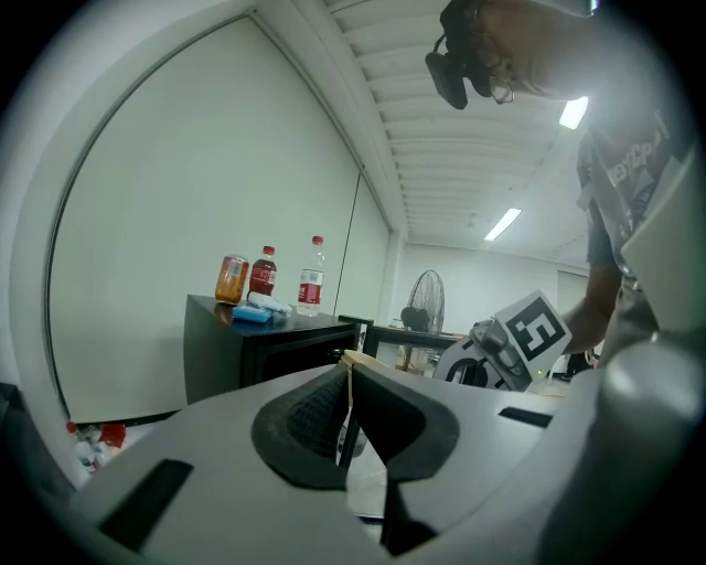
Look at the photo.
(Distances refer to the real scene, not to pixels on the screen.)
The segment joining the point at (490, 252) and the point at (412, 339) has a length of 4453mm.
The point at (485, 299) sits 3248mm from the camera.
The point at (276, 193) sits 839mm from the camera.
Between the point at (278, 246) and the point at (490, 252), the one that comes first in depth is the point at (278, 246).
Looking through the camera, the point at (253, 161) is about 660mm away.
Looking at the point at (364, 138) and the point at (412, 339), what sits nearer the lens is the point at (412, 339).
